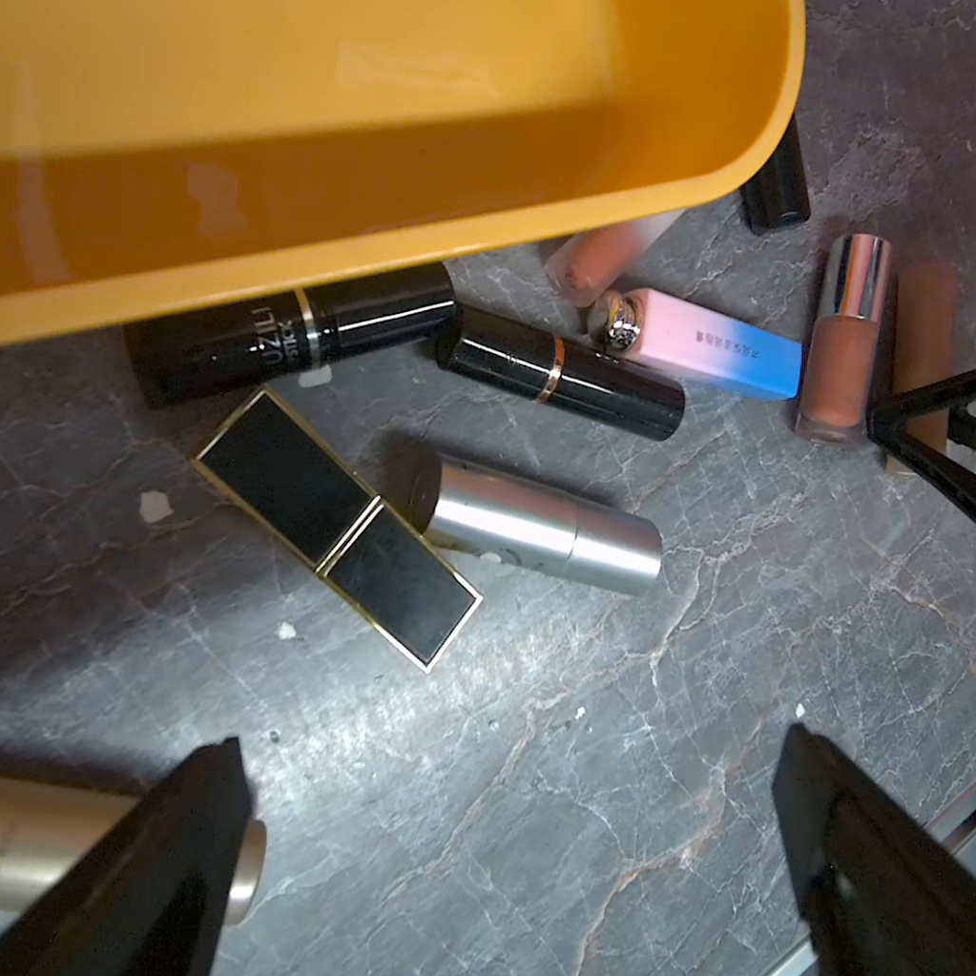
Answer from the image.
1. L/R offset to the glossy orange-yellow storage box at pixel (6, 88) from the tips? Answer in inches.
left 4 inches
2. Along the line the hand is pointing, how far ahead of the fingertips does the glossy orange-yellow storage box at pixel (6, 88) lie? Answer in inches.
4 inches
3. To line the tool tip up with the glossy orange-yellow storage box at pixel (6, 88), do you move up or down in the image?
up
